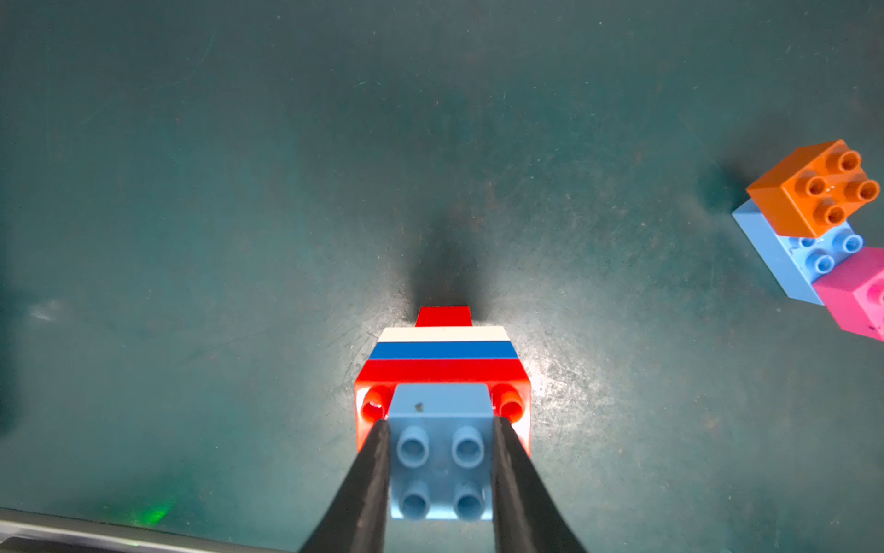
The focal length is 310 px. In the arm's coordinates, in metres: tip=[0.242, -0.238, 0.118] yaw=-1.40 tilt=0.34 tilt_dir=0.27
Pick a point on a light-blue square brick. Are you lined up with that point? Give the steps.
Light-blue square brick: pixel (440, 455)
Where the gripper would land: (439, 444)
Offset right in the image ≈ 0.001 m
Offset up in the image ≈ 0.004 m
Image right, in the arm's axes = (cos(yaw), sin(yaw)) = (cos(-1.40), sin(-1.40)) = (0.170, -0.985)
Image up, in the arm's axes = (-sin(yaw), cos(yaw)) = (0.985, 0.170)
Move = offset right · image right + offset up · image up = 0.001 · (0.170, -0.985) + 0.004 · (0.985, 0.170) = (0.004, 0.000) m
New position = tip + move = (0.242, -0.238) + (0.004, 0.000) = (0.246, -0.238) m
Length of the move = √(0.004² + 0.000²) = 0.004 m
Lined up (within 0.02 m)? 0.004 < 0.02, so yes
